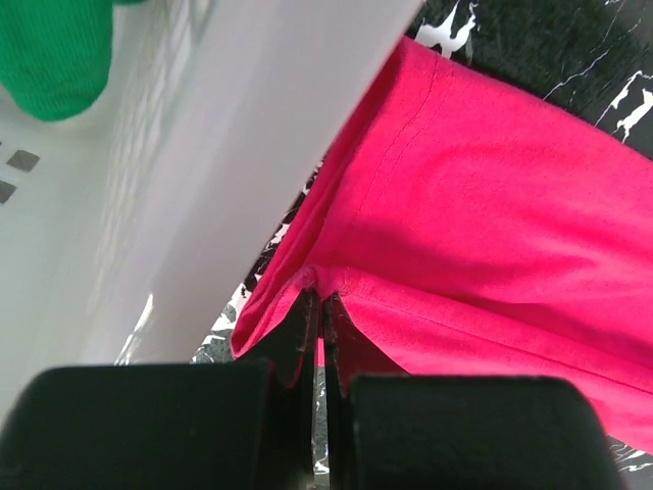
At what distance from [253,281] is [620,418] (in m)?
0.300

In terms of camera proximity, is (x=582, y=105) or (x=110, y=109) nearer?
(x=110, y=109)

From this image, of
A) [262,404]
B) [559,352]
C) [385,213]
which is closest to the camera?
[262,404]

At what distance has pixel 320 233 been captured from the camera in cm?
17.0

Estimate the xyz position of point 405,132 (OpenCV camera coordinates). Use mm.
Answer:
(29, -43, 147)

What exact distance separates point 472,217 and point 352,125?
0.072m

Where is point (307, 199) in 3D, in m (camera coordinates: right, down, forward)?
(-0.008, -0.020, 0.165)

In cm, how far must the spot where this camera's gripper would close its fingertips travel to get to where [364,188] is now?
4.8

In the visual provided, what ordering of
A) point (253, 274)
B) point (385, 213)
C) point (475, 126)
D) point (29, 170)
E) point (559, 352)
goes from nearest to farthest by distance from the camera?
point (29, 170)
point (475, 126)
point (385, 213)
point (253, 274)
point (559, 352)

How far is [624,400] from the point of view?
270 millimetres

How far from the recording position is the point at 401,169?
159 mm

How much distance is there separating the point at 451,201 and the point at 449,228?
1.4 cm

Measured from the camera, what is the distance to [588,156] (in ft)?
0.532

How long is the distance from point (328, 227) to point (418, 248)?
0.047 metres

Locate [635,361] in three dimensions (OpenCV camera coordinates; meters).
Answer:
(0.193, 0.071, 0.247)

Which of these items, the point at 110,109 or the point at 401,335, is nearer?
the point at 110,109

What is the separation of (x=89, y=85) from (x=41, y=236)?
0.055 metres

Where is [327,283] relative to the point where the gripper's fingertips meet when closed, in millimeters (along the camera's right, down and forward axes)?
(1, -5, 17)

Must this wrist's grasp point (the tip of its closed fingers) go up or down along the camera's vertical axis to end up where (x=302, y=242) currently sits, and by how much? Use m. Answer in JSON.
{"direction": "up", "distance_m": 0.022}

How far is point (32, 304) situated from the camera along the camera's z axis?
3.91 inches

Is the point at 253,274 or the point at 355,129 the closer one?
the point at 355,129

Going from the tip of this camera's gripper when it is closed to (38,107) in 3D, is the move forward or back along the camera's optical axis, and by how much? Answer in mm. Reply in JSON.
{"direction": "back", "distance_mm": 72}

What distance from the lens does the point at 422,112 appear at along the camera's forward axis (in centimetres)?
14.2

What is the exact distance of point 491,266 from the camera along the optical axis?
19.3 centimetres

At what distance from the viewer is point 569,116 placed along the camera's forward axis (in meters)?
0.153

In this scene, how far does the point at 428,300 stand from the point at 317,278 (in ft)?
0.190

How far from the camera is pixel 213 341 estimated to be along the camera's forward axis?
0.727 feet
